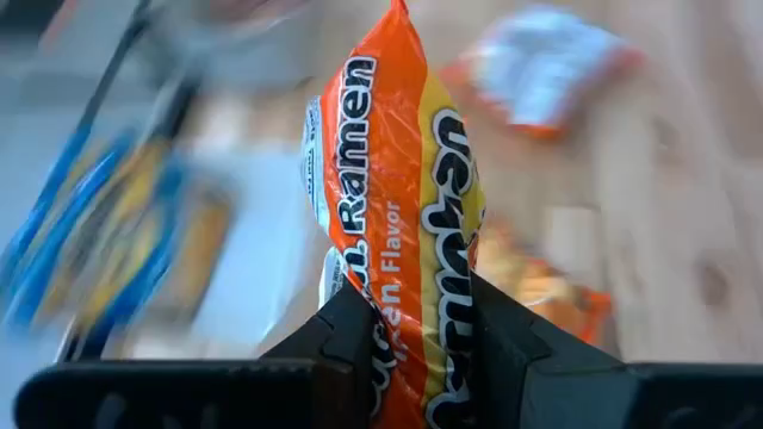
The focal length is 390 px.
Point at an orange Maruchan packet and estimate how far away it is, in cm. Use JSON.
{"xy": [388, 171], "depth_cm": 8.1}
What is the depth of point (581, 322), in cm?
24.6
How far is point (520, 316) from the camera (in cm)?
7.4
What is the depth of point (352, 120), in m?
0.084
